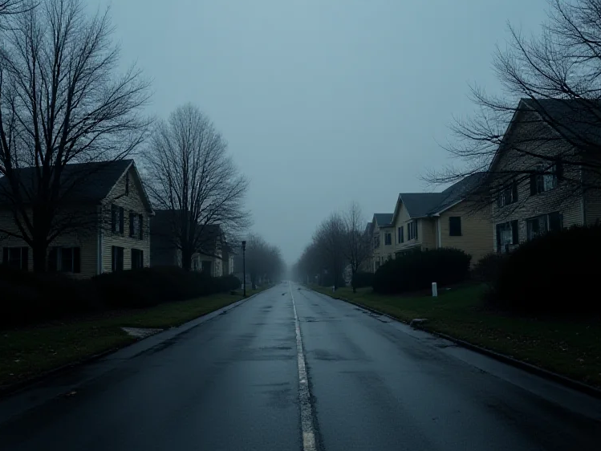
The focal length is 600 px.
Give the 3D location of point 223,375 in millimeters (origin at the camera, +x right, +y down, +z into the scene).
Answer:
(-1418, 2772, 11028)

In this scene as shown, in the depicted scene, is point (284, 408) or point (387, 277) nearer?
point (284, 408)

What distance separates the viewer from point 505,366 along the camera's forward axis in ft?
39.2

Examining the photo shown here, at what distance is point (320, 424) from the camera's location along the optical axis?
7.36 m

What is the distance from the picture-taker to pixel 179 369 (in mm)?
11912

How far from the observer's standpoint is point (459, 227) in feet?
155

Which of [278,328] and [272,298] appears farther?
[272,298]

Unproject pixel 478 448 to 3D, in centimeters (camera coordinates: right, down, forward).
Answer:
(187, 234, 624)

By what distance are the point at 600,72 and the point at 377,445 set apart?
15295 millimetres

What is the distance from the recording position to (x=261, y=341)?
16.8 m

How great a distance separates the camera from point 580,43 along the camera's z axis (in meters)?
17.7

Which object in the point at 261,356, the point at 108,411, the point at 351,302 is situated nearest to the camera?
the point at 108,411

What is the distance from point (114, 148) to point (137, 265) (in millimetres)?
19557

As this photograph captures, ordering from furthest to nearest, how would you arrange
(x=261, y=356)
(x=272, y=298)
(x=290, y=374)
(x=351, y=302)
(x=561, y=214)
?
(x=272, y=298)
(x=351, y=302)
(x=561, y=214)
(x=261, y=356)
(x=290, y=374)

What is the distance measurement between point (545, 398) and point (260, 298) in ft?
137

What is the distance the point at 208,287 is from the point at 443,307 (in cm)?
2617

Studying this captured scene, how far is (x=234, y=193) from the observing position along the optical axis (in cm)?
4573

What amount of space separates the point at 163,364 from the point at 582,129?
16952 mm

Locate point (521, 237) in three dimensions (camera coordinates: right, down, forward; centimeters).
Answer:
(1291, 73, 3477)

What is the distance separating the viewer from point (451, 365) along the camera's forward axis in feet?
39.7

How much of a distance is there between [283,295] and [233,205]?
14.4 m

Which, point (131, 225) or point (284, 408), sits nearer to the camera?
point (284, 408)

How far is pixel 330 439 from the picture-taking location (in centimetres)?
667
